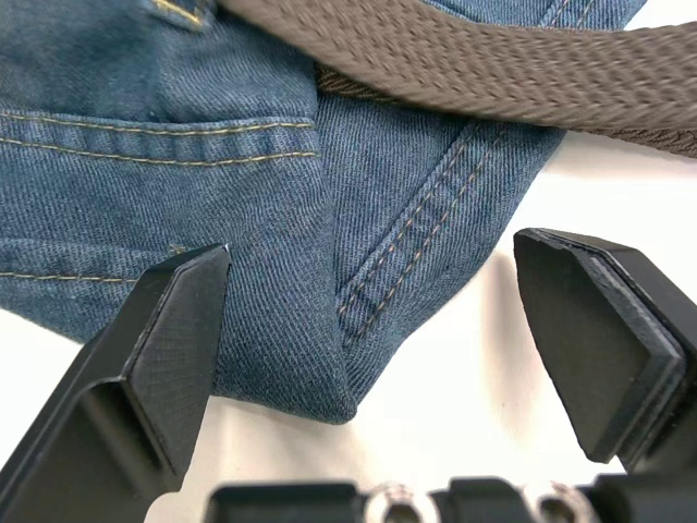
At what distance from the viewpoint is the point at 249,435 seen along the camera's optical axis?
0.098 metres

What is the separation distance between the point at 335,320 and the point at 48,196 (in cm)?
7.9

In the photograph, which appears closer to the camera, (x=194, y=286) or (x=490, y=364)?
(x=194, y=286)

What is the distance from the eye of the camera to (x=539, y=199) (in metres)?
0.111

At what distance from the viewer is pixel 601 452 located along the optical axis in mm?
69

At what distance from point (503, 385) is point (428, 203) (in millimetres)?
49

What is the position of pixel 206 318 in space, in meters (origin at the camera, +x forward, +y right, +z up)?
(0.083, -0.027, -0.013)

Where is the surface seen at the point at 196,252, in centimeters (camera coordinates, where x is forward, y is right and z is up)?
(8.9, -3.1, 0.1)

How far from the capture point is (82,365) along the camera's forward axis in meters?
0.059

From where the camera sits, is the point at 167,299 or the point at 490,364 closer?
the point at 167,299

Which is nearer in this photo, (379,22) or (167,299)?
(167,299)

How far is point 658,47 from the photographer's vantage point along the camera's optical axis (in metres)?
0.103

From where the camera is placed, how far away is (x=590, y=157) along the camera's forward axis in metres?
0.114

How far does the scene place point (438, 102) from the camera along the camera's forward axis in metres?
0.106

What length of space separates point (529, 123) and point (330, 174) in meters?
0.052

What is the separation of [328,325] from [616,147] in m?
0.093

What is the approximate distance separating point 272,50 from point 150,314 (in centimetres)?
7.7

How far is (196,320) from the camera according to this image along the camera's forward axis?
0.079 m

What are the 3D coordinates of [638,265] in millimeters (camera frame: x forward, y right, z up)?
(69, 49, -2)

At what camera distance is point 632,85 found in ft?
0.335

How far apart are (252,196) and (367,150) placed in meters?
0.033
